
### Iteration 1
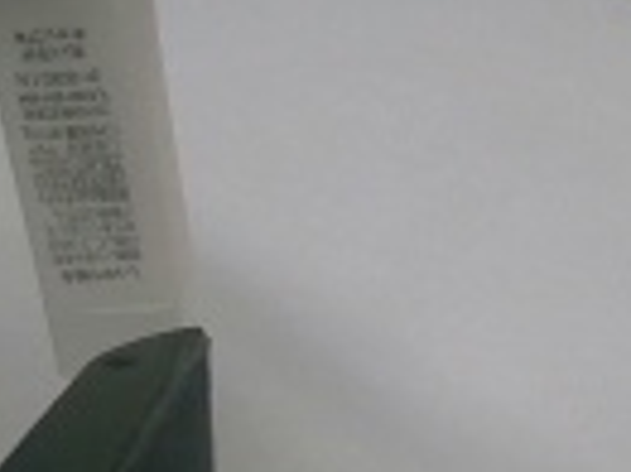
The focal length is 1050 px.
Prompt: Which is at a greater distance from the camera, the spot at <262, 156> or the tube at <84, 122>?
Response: The spot at <262, 156>

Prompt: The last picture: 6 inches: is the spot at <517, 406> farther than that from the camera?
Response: Yes


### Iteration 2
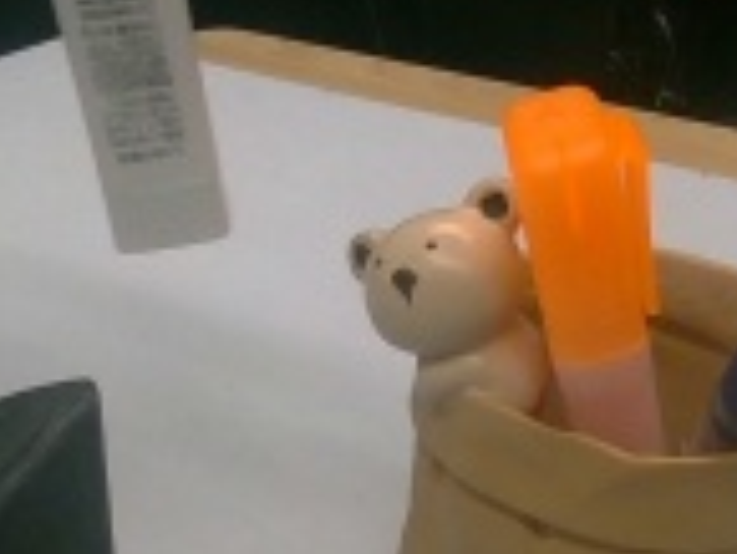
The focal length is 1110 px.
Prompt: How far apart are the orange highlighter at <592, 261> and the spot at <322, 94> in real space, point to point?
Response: About 15.8 inches


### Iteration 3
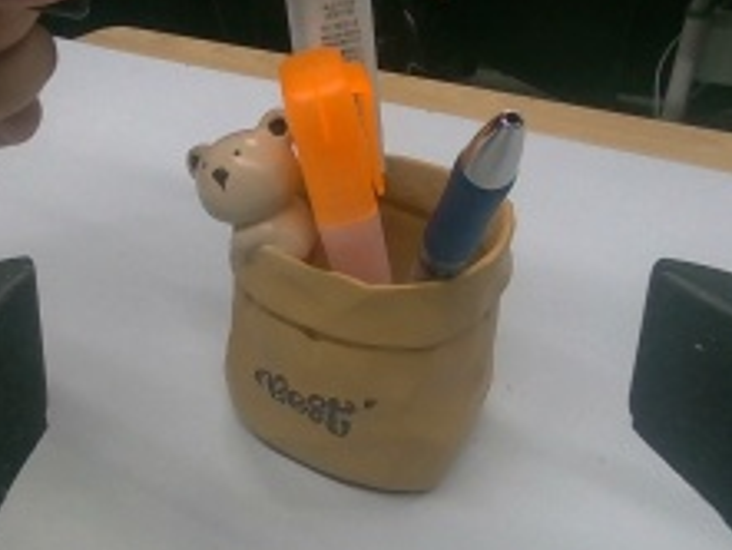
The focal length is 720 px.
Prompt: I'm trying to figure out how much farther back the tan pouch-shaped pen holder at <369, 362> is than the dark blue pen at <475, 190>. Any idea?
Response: About 2.5 inches

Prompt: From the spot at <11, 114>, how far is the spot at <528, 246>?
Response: About 8.7 inches

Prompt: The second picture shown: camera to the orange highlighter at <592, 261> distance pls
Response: About 6.5 inches

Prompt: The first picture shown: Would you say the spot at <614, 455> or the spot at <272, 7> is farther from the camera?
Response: The spot at <272, 7>

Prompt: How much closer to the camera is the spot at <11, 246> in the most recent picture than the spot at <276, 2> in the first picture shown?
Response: 6.2 inches

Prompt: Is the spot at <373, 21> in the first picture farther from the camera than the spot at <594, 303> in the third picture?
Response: Yes

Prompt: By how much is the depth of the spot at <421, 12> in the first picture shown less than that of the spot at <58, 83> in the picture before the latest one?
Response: 4.9 inches

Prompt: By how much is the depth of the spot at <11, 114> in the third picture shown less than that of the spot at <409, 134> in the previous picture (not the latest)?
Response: 12.2 inches

